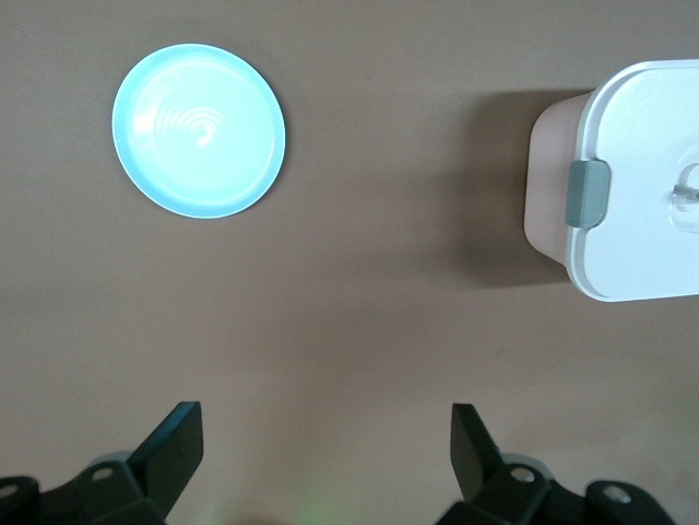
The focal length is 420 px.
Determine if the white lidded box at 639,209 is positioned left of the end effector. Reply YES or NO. NO.
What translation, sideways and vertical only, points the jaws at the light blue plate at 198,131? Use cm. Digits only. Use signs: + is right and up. -16.6, 18.8
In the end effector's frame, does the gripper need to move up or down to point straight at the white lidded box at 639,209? up
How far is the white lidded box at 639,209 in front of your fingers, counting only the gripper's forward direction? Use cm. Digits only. 26.7
